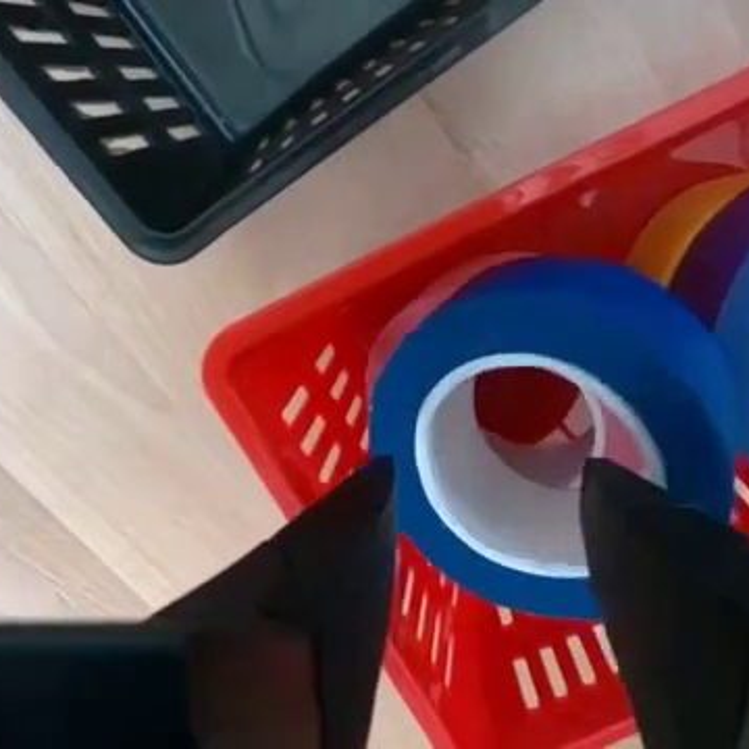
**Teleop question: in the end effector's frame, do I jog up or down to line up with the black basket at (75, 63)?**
Up

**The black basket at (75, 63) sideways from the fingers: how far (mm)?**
Left by 72 mm

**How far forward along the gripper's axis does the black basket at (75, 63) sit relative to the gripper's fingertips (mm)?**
Approx. 31 mm

